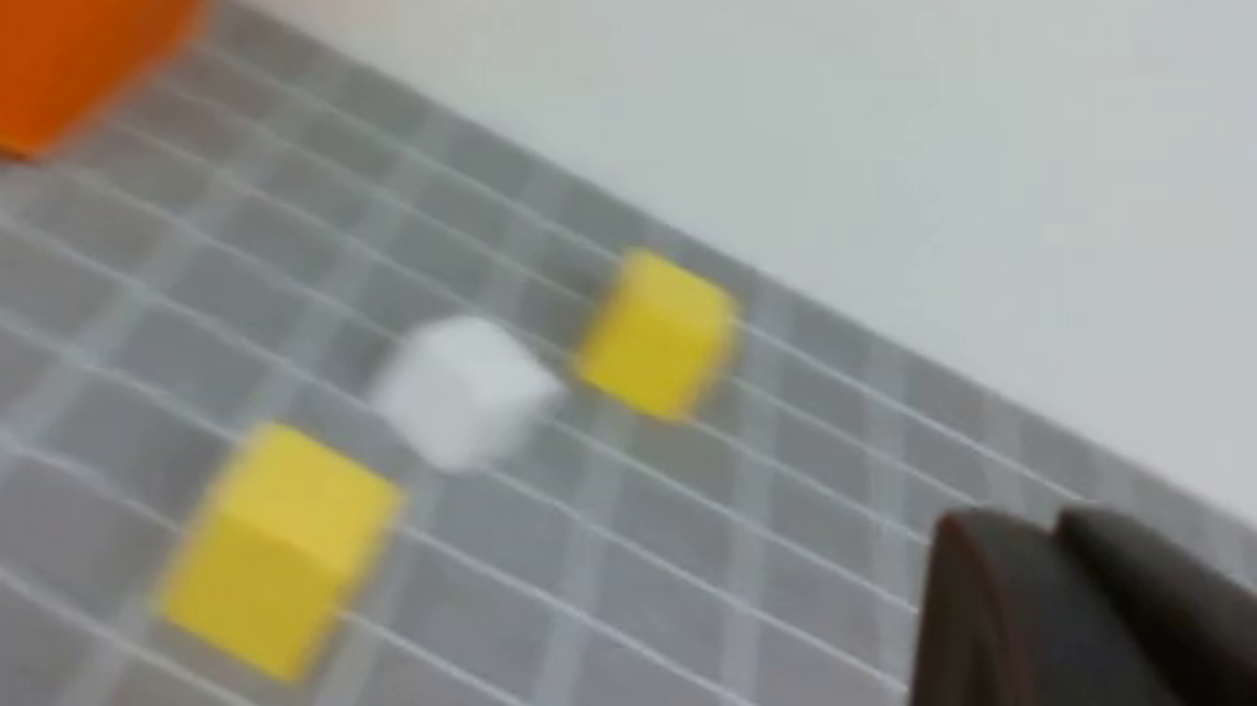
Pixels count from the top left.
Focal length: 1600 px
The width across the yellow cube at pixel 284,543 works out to 3.6 cm.
